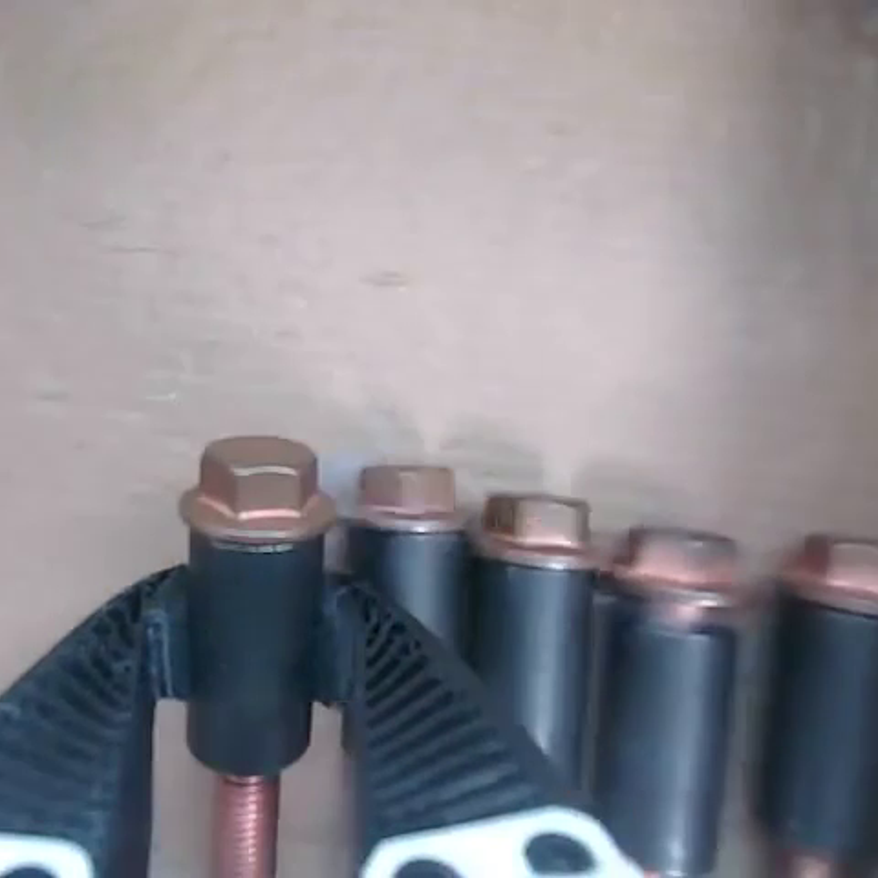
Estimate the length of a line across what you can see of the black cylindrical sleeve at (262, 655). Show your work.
Real size ≈ 1.7 cm
Endpoints: (188, 652), (312, 658)
Apparent size = √((312 − 188)² + (658 − 652)²) = 124 px
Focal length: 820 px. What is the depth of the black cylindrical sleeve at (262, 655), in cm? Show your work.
Depth = focal length × real size / apparent size = 820 × 1.7 / 124 = 11.2 cm
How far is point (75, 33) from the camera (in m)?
0.16
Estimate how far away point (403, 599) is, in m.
0.13
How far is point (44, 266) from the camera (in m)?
0.16
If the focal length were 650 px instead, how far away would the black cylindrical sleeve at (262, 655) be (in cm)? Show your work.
Depth = focal length × real size / apparent size = 650 × 1.7 / 124 = 8.9 cm
